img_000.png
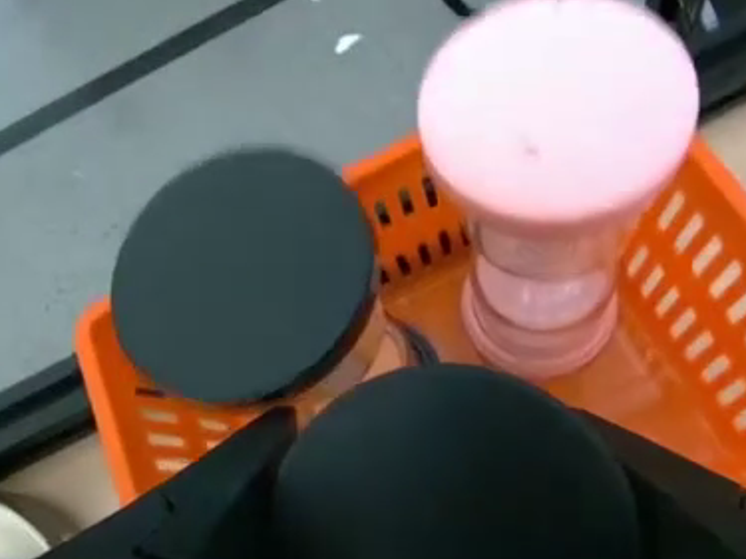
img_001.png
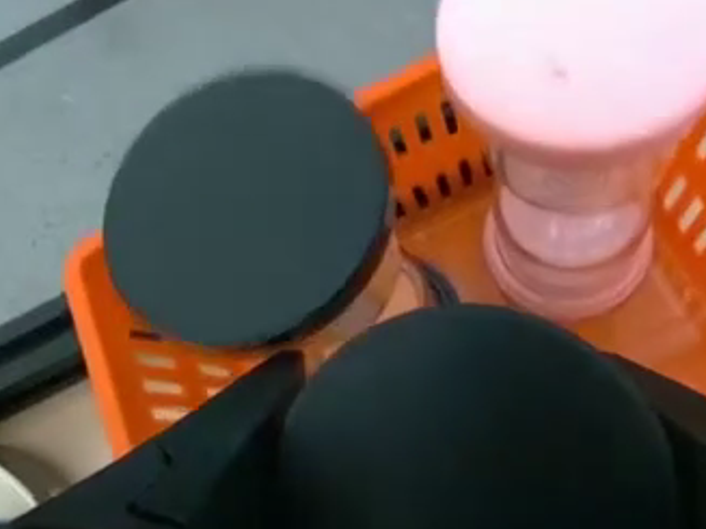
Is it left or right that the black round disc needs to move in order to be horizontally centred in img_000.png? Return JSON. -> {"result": "right"}
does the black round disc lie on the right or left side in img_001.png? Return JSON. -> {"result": "left"}
